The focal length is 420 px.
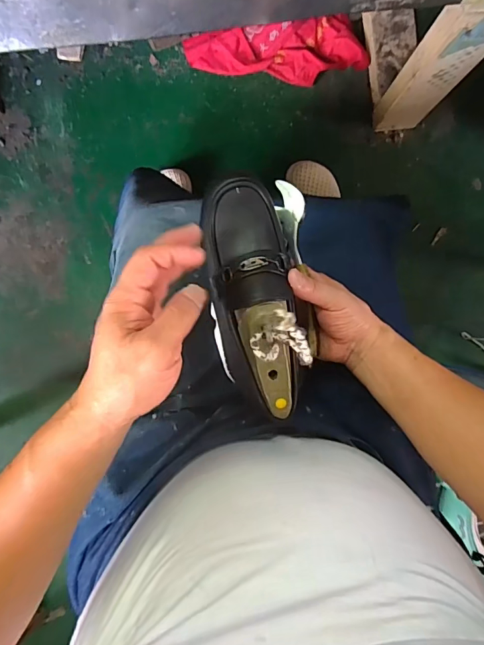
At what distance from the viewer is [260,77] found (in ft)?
3.214

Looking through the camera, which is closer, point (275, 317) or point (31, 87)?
point (275, 317)

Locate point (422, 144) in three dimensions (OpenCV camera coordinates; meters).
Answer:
(0.441, -0.433, 0.991)

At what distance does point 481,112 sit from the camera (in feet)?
3.203

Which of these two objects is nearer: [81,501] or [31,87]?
[81,501]

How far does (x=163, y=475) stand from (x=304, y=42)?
0.975 metres

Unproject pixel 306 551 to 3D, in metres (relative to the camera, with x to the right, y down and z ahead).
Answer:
(0.041, 0.144, 0.277)

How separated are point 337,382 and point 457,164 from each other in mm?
825

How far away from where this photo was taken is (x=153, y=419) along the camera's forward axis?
0.447 meters

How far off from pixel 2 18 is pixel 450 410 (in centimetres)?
48.2

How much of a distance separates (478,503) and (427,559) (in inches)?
3.99

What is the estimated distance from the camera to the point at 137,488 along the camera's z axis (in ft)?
1.407

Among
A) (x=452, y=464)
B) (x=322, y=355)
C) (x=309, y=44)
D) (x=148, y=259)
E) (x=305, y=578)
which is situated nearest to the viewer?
(x=305, y=578)

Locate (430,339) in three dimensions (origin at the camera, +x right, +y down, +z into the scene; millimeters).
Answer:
(462, 39, 1026)

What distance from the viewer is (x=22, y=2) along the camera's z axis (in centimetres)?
30.9

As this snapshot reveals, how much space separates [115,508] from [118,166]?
2.675ft

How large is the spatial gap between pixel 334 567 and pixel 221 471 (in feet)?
0.440

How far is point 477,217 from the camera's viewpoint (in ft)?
3.264

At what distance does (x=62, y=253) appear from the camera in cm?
100.4

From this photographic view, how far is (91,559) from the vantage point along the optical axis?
437 mm

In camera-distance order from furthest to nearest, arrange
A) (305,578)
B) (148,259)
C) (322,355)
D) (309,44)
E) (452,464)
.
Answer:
(309,44)
(322,355)
(452,464)
(148,259)
(305,578)

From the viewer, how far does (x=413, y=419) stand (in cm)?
39.3

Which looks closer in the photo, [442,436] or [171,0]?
[171,0]
